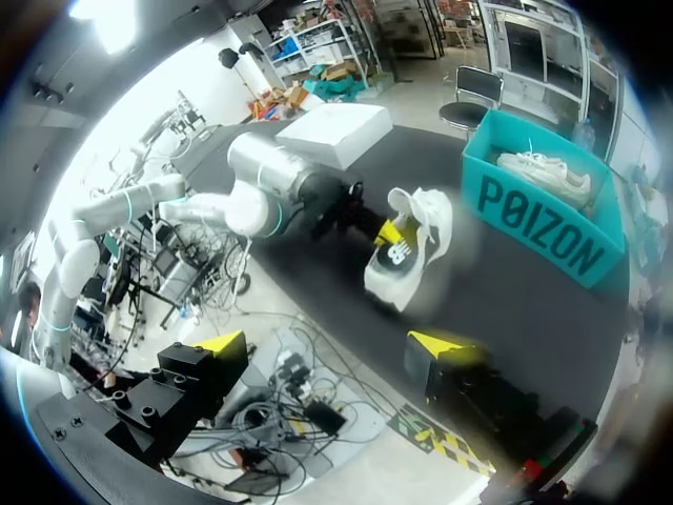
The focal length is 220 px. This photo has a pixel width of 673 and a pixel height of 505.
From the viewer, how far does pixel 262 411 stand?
91.0 centimetres

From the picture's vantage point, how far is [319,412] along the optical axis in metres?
0.883

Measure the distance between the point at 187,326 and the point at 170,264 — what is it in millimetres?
599

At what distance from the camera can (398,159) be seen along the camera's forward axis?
2.016 ft

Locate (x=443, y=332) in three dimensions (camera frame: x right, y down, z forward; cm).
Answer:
(20.6, 14.0, 34.6)

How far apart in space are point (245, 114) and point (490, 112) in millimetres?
5086

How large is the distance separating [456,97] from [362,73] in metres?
2.395

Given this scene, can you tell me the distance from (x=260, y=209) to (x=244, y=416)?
103.7 cm

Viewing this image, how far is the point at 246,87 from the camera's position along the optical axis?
11.674ft

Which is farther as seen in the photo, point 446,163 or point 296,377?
point 296,377

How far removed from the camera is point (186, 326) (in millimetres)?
1712

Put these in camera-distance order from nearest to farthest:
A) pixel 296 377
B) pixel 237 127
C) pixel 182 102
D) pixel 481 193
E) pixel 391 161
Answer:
1. pixel 481 193
2. pixel 391 161
3. pixel 296 377
4. pixel 182 102
5. pixel 237 127

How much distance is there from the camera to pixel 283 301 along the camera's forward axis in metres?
1.449

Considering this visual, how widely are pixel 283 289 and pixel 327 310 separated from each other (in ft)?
0.440

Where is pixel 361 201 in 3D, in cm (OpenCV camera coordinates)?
(5.3, -8.9, 36.0)

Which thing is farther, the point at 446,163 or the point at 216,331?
the point at 216,331

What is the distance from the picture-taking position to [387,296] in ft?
1.173

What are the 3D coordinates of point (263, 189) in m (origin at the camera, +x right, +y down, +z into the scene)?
(-0.127, -0.126, 0.403)

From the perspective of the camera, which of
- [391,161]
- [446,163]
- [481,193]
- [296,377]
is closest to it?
[481,193]

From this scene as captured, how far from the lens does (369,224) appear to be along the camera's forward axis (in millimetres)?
366

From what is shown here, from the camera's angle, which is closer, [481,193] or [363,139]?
[481,193]

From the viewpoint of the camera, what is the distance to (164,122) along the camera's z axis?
1.118 meters

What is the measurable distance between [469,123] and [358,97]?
259.3cm
